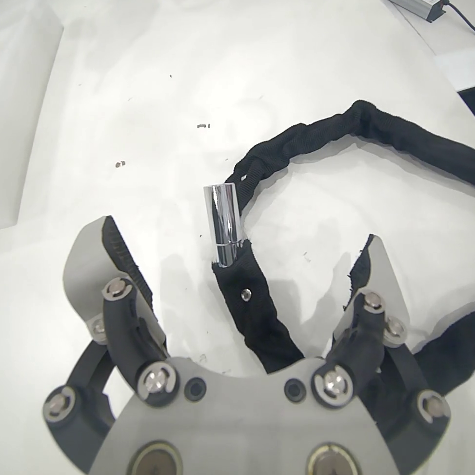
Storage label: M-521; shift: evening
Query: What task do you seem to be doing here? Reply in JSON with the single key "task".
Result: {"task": "handling a black fabric-covered chain lock"}
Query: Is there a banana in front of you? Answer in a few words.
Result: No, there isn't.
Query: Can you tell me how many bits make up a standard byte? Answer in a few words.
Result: Eight bits.
Query: whats closer to the camera the chrome lock barrel at [222, 223] or the table at [290, 61]
Result: chrome lock barrel
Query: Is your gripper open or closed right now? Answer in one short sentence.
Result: My gripper is open.
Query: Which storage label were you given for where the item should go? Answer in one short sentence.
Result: The storage label is M-521.
